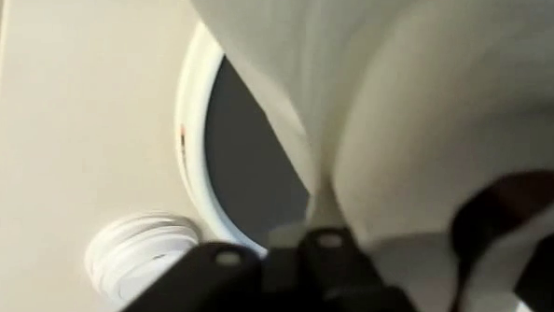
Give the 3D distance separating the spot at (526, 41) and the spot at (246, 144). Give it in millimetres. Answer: 400 millimetres
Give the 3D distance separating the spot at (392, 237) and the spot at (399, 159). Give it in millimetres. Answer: 18 millimetres
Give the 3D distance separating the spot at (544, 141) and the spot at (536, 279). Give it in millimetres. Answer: 34 millimetres
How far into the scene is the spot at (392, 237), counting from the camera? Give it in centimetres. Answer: 13.3 centimetres
